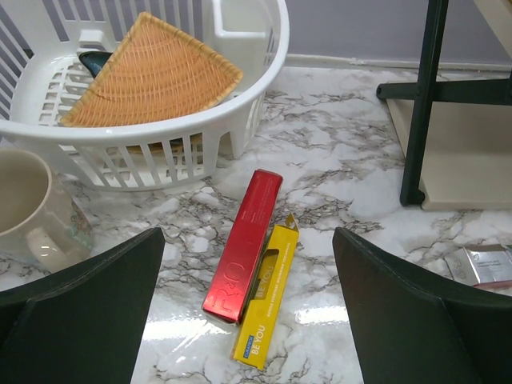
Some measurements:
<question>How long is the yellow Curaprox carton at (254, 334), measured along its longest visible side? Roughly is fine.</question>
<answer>183 mm.</answer>
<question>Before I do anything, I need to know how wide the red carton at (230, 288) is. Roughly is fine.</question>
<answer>40 mm.</answer>
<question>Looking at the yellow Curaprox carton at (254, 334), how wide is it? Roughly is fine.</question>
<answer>30 mm.</answer>
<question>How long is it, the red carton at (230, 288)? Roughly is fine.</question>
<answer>186 mm.</answer>
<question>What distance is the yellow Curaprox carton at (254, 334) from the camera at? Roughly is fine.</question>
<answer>329 mm.</answer>
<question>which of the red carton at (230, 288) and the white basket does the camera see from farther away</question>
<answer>The white basket.</answer>
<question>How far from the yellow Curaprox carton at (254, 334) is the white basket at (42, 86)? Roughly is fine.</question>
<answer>497 mm.</answer>
